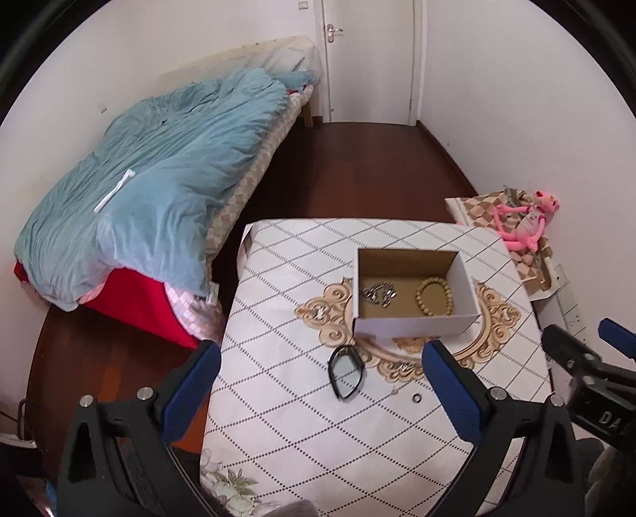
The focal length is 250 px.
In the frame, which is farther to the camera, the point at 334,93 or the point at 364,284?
the point at 334,93

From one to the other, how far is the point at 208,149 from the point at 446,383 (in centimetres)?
68.2

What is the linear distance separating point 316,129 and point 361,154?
712 mm

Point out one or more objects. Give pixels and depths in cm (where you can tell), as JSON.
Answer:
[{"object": "wooden bead bracelet", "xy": [434, 296]}, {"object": "blue quilt", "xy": [147, 187], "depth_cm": 38.9}, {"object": "open cardboard box", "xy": [413, 328], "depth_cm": 31.9}, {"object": "silver chain", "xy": [378, 294]}, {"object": "black watch", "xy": [345, 372], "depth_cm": 32.8}]

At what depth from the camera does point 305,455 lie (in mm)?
256

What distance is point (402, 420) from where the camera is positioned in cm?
27.6

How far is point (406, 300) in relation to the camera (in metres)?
0.39

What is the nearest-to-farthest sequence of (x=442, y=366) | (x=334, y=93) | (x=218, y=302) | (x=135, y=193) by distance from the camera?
(x=442, y=366) < (x=135, y=193) < (x=218, y=302) < (x=334, y=93)

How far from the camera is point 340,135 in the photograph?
189.6cm

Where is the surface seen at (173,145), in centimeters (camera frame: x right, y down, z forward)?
(-52.3, -44.6, 67.3)

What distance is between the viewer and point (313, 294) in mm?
413

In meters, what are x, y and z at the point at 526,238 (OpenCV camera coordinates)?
(0.767, -0.122, 0.661)

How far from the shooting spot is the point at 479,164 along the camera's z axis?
1109mm

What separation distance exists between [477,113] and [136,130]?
2.18 m

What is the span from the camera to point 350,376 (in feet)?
1.06

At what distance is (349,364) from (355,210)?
1024mm

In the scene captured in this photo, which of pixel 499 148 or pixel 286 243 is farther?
pixel 499 148

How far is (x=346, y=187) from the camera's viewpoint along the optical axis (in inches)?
54.17
